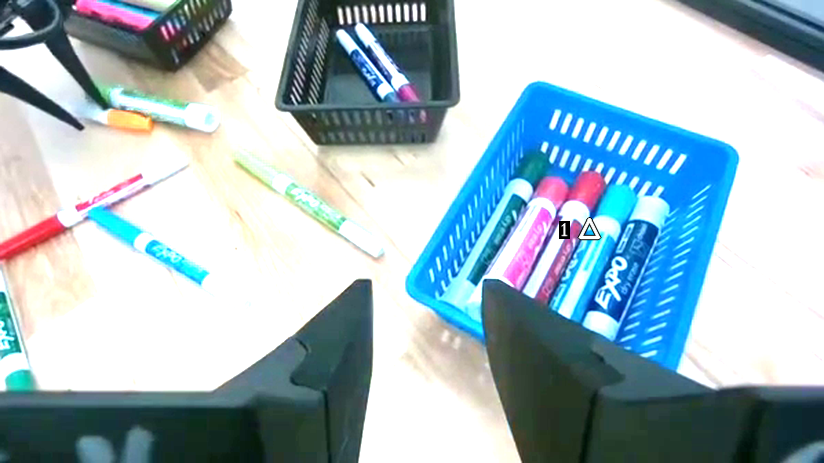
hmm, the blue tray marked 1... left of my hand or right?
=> right
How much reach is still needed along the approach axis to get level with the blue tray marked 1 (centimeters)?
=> 14.2
